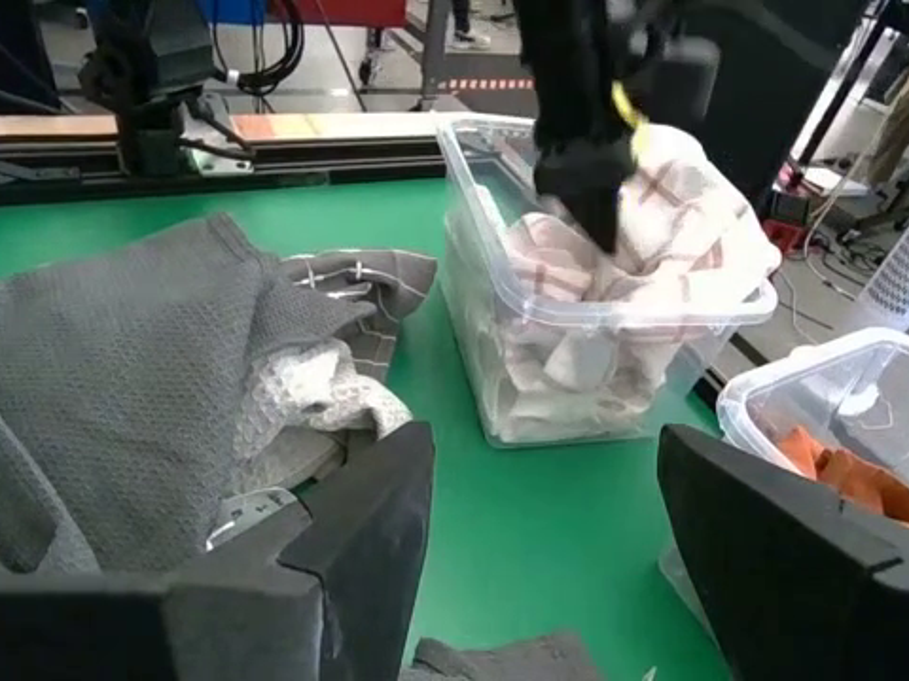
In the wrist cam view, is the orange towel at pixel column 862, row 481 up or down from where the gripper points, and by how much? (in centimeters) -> 16.0 centimetres down
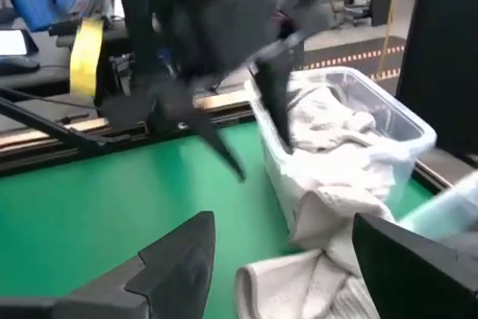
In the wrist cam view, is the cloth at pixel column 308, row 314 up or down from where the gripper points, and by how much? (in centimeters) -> 19.8 centimetres down
